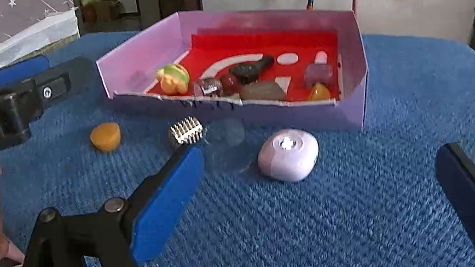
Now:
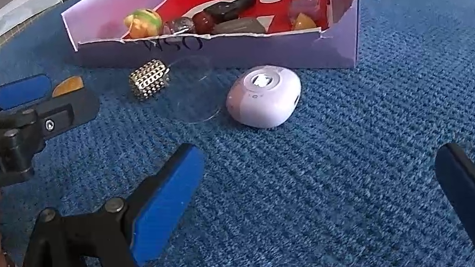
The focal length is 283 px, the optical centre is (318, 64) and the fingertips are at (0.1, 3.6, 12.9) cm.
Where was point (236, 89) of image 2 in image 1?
[266, 150]
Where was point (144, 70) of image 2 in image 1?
[182, 126]
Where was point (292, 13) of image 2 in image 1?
[308, 78]
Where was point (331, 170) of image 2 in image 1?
[342, 215]
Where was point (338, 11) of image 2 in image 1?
[348, 80]
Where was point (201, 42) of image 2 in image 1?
[233, 106]
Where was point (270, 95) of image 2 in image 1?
[295, 156]
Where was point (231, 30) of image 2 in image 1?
[257, 95]
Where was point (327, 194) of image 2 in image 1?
[340, 232]
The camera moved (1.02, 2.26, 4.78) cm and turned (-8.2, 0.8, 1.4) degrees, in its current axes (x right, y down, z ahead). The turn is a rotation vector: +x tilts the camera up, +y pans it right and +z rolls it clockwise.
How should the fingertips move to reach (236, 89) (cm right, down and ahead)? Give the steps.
Match in image 1: (266, 150)
Lens distortion: small
Without the rotation = (266, 150) rotated by (8.2, -0.8, -1.4) degrees = (265, 109)
Parallax in x = 265 - 236 = 29 px
Pixels from centre = 265 - 318 = -53 px
Depth = (focal length * move right - pixels from centre * move ahead) / parallax = (283 * 1.02 - (-53) * 4.78) / 29 = (288.66 - (-253.34)) / 29 = 542 / 29 = 18.7 cm
Right of the camera: about -5.6 cm
Down from the camera: about 1.7 cm
Offset = (right, down, depth) - fingertips = (-5.6, 1.7, 18.7) - (0.1, 3.6, 12.9) = (-5.7, -1.9, 5.8) cm
Between the fingers? no
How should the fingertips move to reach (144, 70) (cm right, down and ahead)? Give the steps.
Match in image 1: (182, 126)
Lens distortion: too large to triangulate
Depth: about 20.0 cm
Right of the camera: about -14.3 cm
Down from the camera: about 0.5 cm
Offset = (right, down, depth) - fingertips = (-14.3, 0.5, 20.0) - (0.1, 3.6, 12.9) = (-14.4, -3.1, 7.1) cm
Between the fingers? no
